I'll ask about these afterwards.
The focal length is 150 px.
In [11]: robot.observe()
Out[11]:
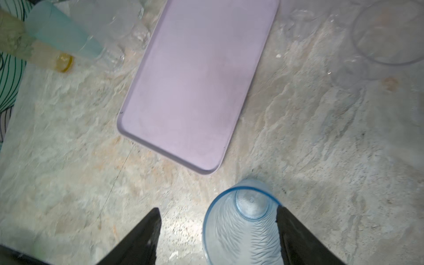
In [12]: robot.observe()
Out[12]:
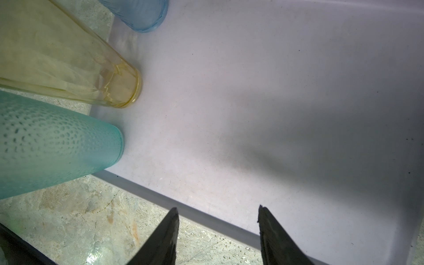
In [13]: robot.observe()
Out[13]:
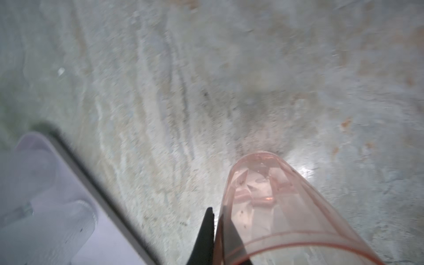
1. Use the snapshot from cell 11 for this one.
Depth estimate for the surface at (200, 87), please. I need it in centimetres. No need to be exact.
32
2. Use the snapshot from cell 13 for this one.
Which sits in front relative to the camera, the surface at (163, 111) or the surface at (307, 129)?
surface at (307, 129)
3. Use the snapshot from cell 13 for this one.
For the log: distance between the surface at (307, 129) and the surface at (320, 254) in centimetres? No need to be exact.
13
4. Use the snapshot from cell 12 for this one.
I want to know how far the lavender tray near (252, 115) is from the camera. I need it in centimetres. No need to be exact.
17
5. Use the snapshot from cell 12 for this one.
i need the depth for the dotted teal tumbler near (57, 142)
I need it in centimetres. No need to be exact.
13
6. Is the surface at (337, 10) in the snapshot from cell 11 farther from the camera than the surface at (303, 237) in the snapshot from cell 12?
Yep
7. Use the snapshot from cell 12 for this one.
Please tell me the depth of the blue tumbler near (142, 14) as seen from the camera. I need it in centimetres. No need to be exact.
18
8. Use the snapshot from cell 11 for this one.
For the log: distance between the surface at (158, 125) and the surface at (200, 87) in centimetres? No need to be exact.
12
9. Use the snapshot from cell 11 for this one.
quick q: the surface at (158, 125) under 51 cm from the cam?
Yep
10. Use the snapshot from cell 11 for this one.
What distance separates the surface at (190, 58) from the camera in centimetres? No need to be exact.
34
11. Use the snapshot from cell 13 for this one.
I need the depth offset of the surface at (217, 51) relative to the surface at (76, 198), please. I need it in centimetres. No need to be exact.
-6
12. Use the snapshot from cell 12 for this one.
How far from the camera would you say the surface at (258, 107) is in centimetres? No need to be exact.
17
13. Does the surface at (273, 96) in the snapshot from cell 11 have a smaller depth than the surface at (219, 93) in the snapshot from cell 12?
Nope
